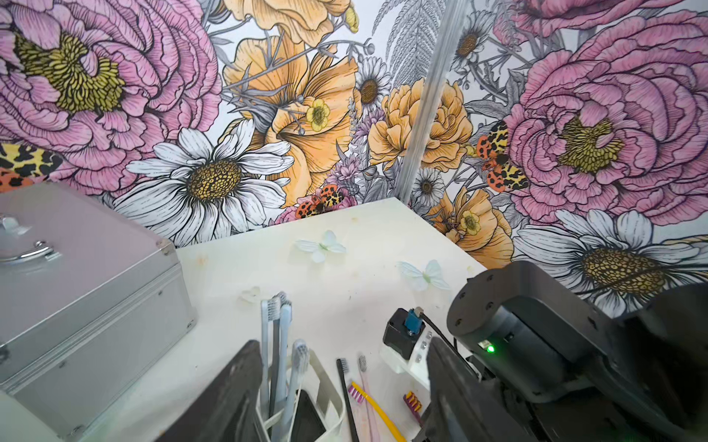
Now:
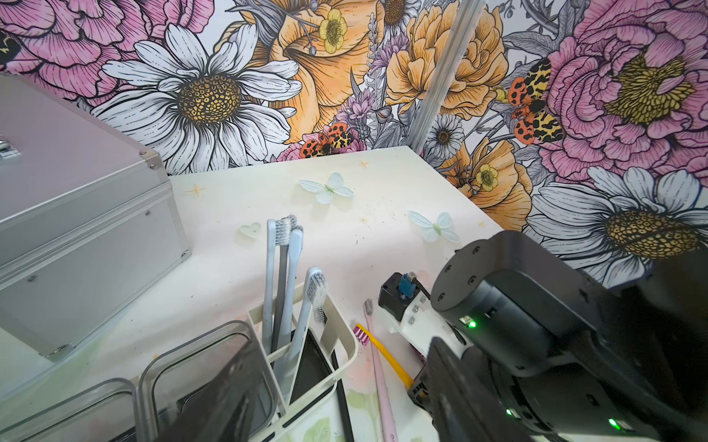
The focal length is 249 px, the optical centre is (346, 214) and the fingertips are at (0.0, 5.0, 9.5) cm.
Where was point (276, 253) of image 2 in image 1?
[270, 327]
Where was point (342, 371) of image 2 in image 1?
[331, 432]
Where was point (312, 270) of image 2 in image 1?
[297, 343]
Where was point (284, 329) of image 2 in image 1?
[279, 396]
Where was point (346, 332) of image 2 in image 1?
[336, 395]
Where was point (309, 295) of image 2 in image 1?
[296, 365]
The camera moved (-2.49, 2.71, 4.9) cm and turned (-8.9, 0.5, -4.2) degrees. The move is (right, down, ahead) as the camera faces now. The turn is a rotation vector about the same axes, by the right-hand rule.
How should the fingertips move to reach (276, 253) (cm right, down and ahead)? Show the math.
Match in image 1: (270, 327)
Lens distortion: small, but non-square pixels can throw off triangulation
Depth by eye ≈ 20.5 cm
Right of the camera = (x - centre x) * depth / focal length = (276 - 346) * 20.5 / 249 = -5.8 cm
Down from the camera = (y - centre y) * depth / focal length = (253 - 214) * 20.5 / 249 = 3.2 cm
Offset = (right, down, depth) - fingertips = (-5.8, 3.2, 20.5) - (0.0, 5.0, 9.5) = (-5.8, -1.8, 11.0) cm
Between the fingers? no
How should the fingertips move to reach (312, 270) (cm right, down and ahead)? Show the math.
Match in image 1: (297, 343)
Lens distortion: small, but non-square pixels can throw off triangulation
Depth by eye ≈ 15.6 cm
Right of the camera ≈ -2.1 cm
Down from the camera ≈ 3.3 cm
Offset = (right, down, depth) - fingertips = (-2.1, 3.3, 15.6) - (0.0, 5.0, 9.5) = (-2.1, -1.7, 6.1) cm
Between the fingers? no
